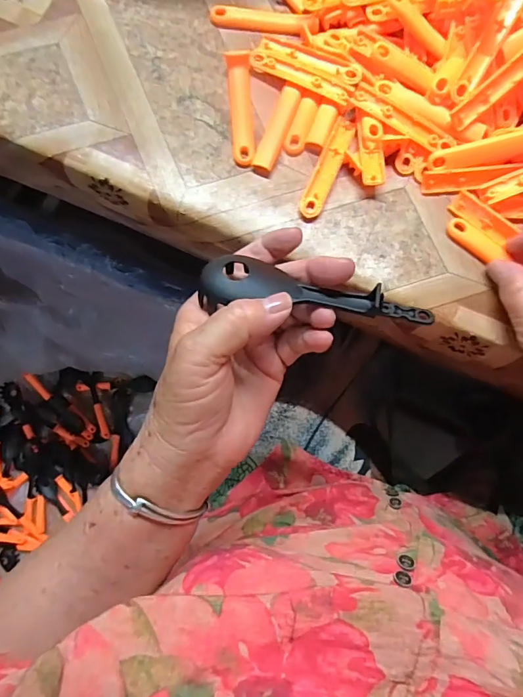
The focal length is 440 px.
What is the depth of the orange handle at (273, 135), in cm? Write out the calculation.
Edge pixels: (294, 87), (260, 171)
True size ≈ 6.2 cm
Apparent size = √((294 − 260)² + (171 − 87)²) = 91 px
Depth = focal length × true size / apparent size = 440 × 6.2 / 91 = 30.0 cm
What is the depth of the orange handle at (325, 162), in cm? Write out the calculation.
Edge pixels: (348, 119), (305, 220)
True size ≈ 7.4 cm
Apparent size = √((348 − 305)² + (220 − 119)²) = 110 px
Depth = focal length × true size / apparent size = 440 × 7.4 / 110 = 29.6 cm
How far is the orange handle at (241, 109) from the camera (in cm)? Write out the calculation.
Edge pixels: (236, 51), (245, 167)
True size ≈ 7.9 cm
Apparent size = √((245 − 236)² + (167 − 51)²) = 116 px
Depth = focal length × true size / apparent size = 440 × 7.9 / 116 = 30.0 cm
